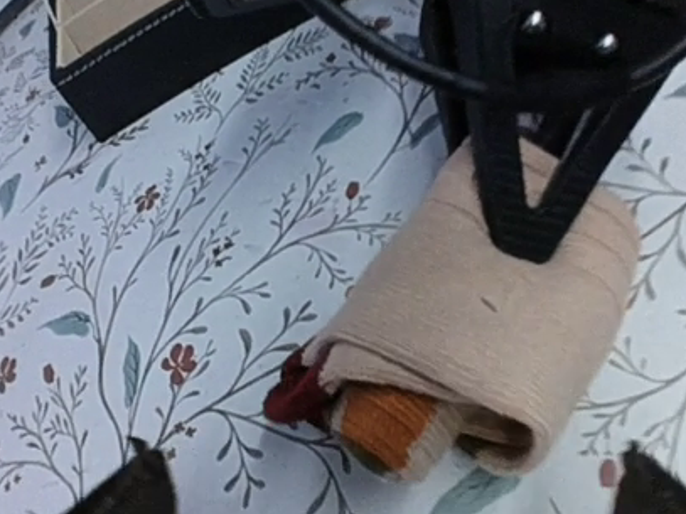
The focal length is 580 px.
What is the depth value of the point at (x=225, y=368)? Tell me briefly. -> About 19.5 centimeters.
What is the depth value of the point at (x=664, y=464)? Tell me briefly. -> About 13.6 centimeters.
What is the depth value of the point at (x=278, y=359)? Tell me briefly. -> About 19.1 centimeters.
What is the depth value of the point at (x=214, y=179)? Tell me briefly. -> About 24.7 centimeters.
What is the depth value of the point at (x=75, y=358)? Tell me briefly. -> About 21.8 centimeters.
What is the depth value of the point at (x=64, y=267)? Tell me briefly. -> About 24.8 centimeters.
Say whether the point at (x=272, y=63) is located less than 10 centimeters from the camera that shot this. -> No
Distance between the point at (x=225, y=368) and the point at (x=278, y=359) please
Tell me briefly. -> That's roughly 2.0 centimeters.
